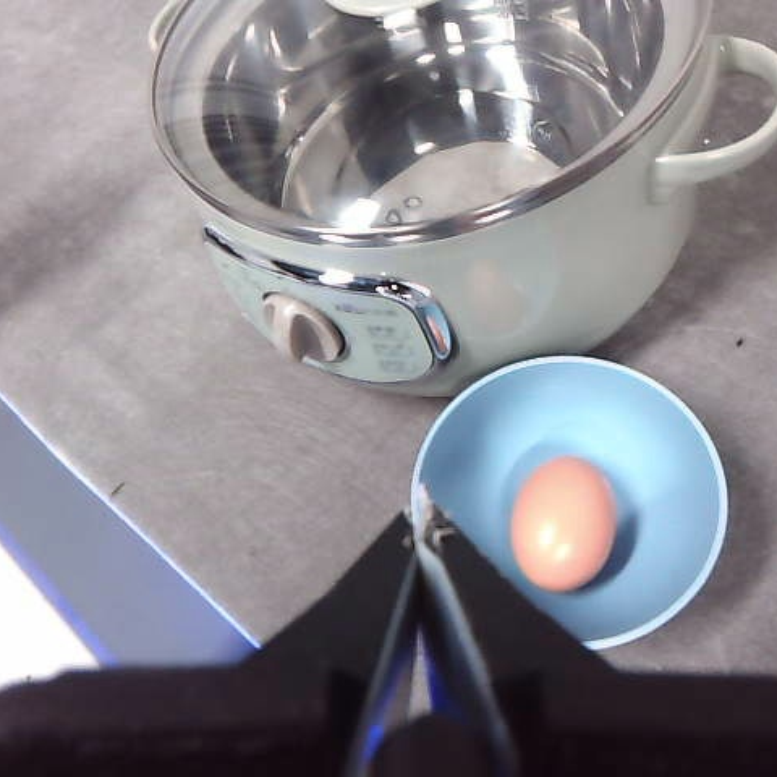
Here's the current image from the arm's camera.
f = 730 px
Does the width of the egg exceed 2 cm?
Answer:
yes
